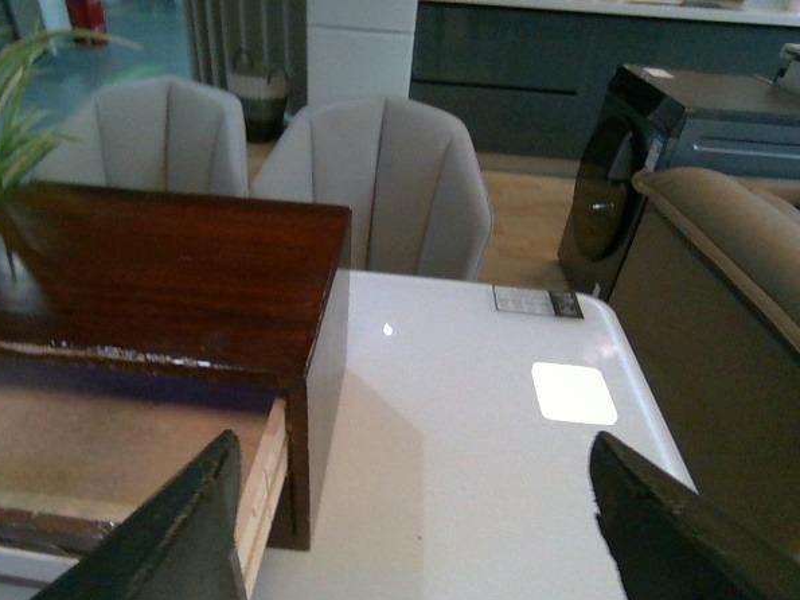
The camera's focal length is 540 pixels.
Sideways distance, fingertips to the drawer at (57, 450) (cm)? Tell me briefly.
23.6 cm left.

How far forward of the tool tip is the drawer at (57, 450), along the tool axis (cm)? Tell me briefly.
It's 21.3 cm.

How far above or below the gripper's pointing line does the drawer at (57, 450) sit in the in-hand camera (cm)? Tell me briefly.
Move 19.9 cm down.

